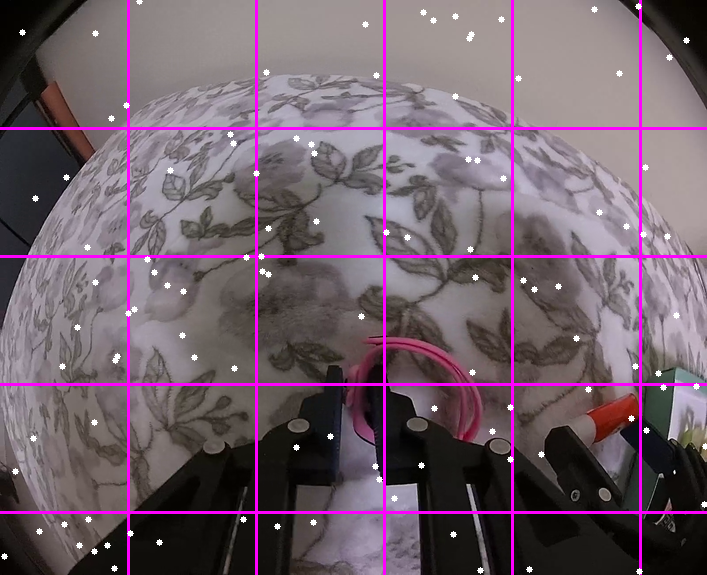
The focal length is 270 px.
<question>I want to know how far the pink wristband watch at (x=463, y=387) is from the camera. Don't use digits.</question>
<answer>twelve centimetres</answer>
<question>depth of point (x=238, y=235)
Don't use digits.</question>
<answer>sixteen centimetres</answer>
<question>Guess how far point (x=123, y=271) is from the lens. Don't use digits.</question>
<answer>sixteen centimetres</answer>
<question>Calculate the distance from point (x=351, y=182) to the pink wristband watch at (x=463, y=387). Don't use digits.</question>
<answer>fifteen centimetres</answer>
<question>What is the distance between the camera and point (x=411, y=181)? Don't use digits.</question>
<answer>seventeen centimetres</answer>
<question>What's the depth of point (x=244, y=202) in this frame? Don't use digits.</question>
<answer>eighteen centimetres</answer>
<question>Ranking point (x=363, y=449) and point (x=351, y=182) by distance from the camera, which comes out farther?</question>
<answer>point (x=351, y=182)</answer>
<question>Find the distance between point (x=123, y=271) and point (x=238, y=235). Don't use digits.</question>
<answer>eleven centimetres</answer>
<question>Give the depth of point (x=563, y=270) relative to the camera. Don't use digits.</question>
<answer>fourteen centimetres</answer>
